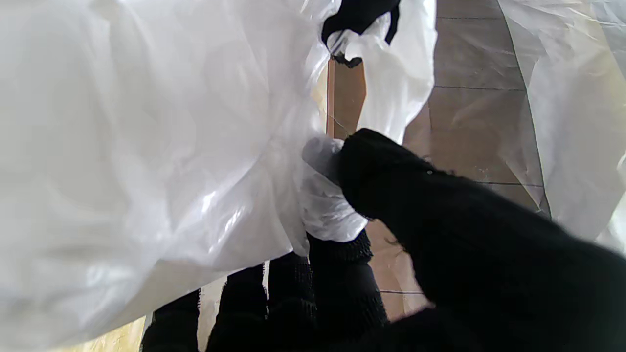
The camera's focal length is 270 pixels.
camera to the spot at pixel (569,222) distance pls 54 cm
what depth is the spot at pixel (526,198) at 56 cm
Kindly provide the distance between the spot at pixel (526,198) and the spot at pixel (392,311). 37 cm
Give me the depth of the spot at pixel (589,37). 64 cm
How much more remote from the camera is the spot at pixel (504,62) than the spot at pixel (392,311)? 12 cm
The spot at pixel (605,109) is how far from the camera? 58 cm
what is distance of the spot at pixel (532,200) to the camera 55 cm
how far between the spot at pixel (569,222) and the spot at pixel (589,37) 47 cm
